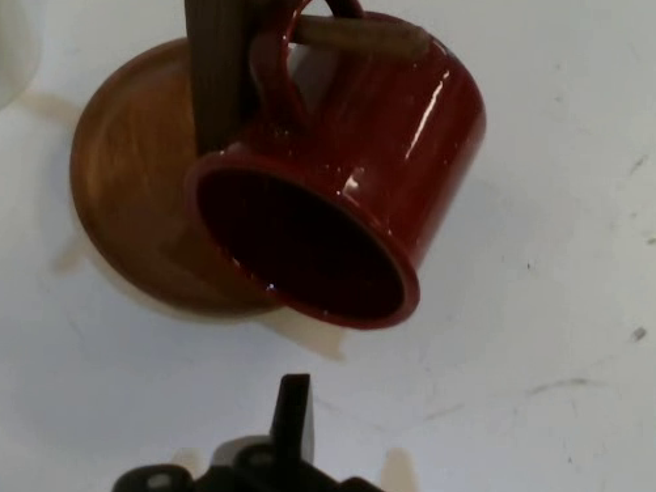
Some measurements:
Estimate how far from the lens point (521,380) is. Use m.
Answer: 0.378 m.
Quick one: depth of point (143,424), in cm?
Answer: 35.3 cm.
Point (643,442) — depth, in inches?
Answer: 14.7 in.
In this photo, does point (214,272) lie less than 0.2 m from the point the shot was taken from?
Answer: No.
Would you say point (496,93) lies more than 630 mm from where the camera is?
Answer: No.
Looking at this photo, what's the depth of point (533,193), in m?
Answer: 0.418 m.
